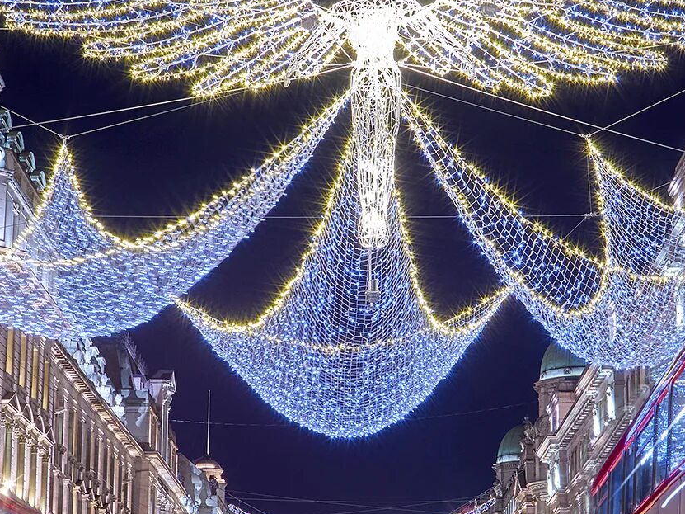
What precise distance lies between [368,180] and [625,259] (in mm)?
11599

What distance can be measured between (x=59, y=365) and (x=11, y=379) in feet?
31.9

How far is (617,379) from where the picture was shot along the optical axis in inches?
2769

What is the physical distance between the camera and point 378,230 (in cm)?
1667

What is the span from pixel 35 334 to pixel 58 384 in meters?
8.16

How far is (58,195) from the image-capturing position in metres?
44.2

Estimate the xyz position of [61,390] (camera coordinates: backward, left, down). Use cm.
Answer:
(-6169, 1072, 510)

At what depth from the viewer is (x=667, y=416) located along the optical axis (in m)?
10.8

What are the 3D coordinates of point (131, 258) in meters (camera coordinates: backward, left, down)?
(-19.91, 2.59, 0.02)

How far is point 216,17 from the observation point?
13.8 meters

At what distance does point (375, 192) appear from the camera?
54.3 feet

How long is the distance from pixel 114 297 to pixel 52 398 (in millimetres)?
40910

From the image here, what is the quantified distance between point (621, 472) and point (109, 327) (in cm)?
1103

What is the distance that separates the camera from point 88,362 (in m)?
68.3

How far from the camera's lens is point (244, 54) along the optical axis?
14.2 metres

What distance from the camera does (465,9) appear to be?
1369 centimetres

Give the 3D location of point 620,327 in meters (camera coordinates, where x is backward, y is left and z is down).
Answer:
(-44.75, -7.75, 1.95)
